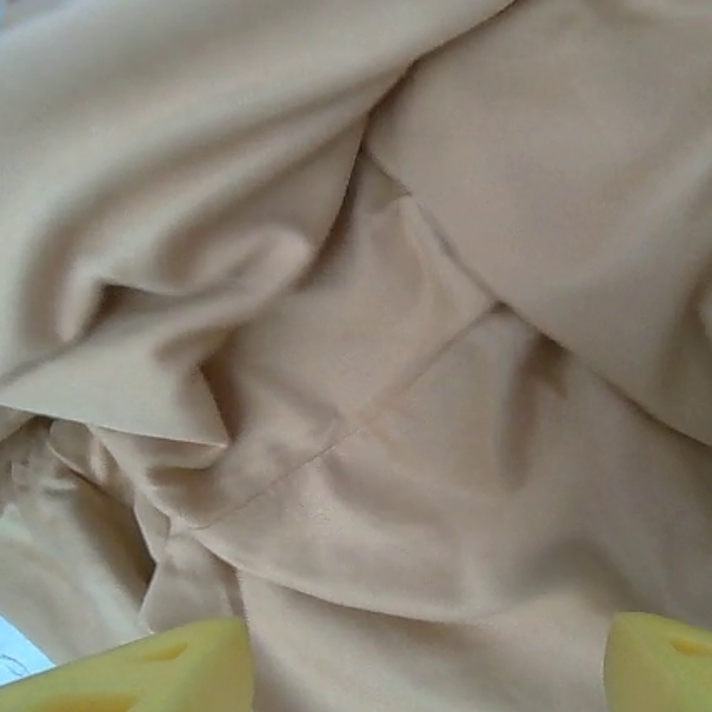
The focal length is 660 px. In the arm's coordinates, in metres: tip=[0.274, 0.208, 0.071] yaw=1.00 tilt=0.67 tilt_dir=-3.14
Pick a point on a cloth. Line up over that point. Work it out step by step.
Cloth: at (436, 334)
Where the gripper would land: (520, 586)
Offset right in the image ~ -0.016 m
Offset up in the image ~ 0.055 m
Image right, in the arm's axes = (cos(yaw), sin(yaw)) = (cos(1.00), sin(1.00)) = (0.540, 0.841)
Image up, in the arm's axes = (-sin(yaw), cos(yaw)) = (-0.841, 0.540)
Move = offset right * image right + offset up * image up = -0.016 * (0.540, 0.841) + 0.055 * (-0.841, 0.540) = (-0.055, 0.016) m
Target = tip + move = (0.274, 0.208) + (-0.055, 0.016) = (0.219, 0.224) m
Distance to move = sqrt((-0.055)**2 + 0.016**2) = 0.057 m
Lined up already (within 0.02 m)? 0.057 >= 0.02, so no
